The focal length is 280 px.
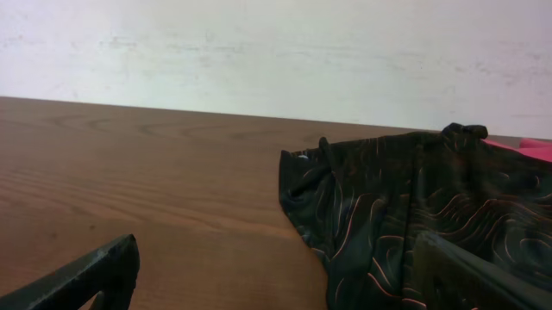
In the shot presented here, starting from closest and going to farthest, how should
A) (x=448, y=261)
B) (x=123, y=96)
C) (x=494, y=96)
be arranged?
1. (x=448, y=261)
2. (x=494, y=96)
3. (x=123, y=96)

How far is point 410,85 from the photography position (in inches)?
21.34

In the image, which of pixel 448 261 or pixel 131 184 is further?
pixel 131 184

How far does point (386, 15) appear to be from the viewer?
492mm

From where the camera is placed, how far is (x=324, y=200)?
37.2 cm

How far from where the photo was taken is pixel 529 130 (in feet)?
1.799

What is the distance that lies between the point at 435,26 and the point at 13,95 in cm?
95.4

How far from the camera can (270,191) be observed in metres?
0.394

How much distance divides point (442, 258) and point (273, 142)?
0.444 metres

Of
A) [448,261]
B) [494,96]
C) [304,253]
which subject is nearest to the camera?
[448,261]

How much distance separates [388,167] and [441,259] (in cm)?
35.0

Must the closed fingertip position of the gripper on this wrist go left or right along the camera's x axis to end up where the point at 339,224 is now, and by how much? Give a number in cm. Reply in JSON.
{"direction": "right", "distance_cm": 7.8}

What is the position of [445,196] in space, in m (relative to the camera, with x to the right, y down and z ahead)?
(0.219, 0.055, 0.354)

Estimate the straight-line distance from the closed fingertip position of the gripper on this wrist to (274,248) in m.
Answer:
0.226

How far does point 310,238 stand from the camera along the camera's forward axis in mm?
318

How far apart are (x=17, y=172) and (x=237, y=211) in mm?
343

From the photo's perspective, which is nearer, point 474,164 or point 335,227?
point 335,227

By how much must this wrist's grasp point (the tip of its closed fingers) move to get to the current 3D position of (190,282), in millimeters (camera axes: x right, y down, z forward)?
(-81, 91, 175)

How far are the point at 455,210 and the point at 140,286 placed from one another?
14.04 inches

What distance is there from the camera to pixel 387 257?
288 mm

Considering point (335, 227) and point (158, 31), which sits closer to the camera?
point (335, 227)

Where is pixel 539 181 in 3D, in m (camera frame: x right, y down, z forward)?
(0.337, 0.035, 0.352)

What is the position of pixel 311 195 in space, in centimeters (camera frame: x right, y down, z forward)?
(5.2, 5.6, 38.3)

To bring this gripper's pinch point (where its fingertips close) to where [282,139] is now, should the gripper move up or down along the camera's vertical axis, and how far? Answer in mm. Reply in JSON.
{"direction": "up", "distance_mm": 63}

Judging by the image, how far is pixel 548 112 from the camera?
20.79 inches

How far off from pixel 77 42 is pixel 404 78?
2.238 feet

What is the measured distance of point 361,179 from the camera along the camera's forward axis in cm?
39.0
